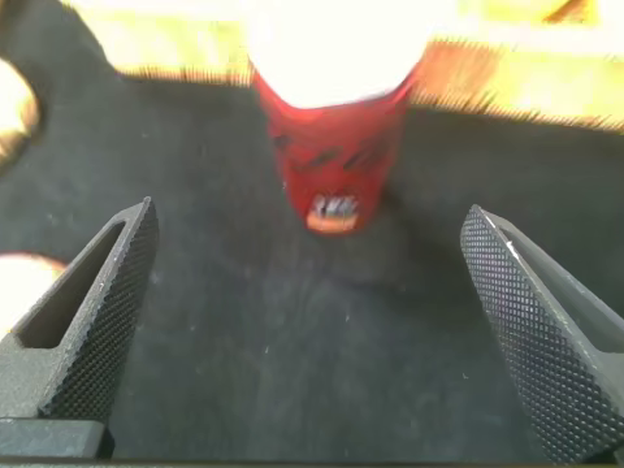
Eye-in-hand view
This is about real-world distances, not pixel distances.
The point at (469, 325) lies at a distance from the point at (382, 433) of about 0.08 m.
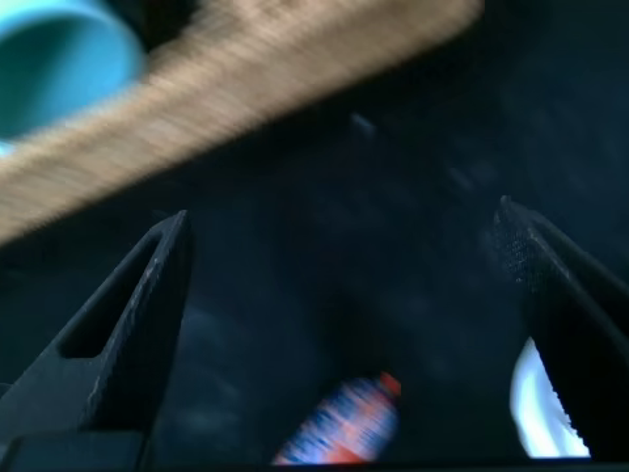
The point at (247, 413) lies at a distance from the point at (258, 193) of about 0.11 m.
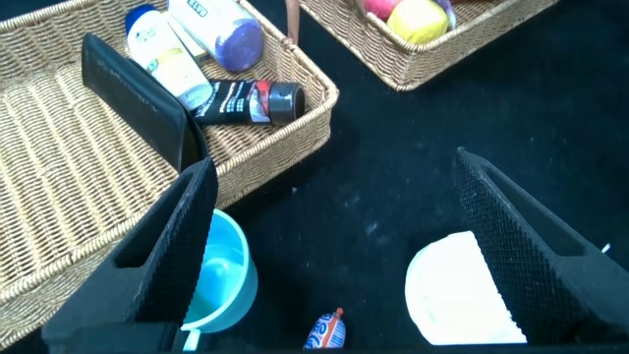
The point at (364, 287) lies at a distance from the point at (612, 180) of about 0.31 m.
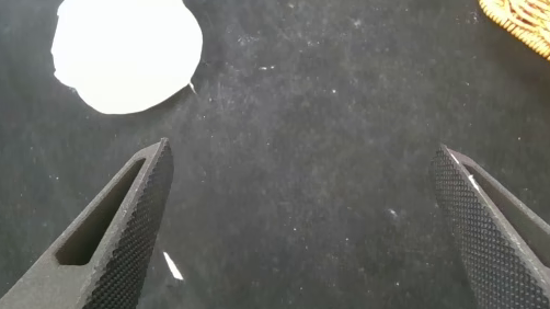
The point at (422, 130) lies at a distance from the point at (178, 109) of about 0.17 m.
